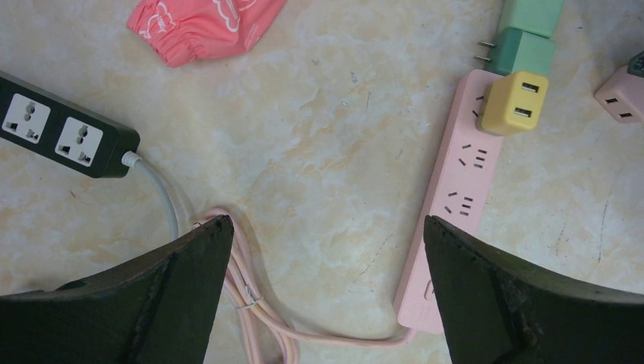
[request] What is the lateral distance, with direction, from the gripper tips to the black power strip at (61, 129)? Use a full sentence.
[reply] To line the gripper up with the black power strip at (61, 129), it needs to move 22.9 centimeters to the left.
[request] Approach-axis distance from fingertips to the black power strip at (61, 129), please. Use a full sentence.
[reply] The approach-axis offset between the TCP and the black power strip at (61, 129) is 13.3 centimeters.
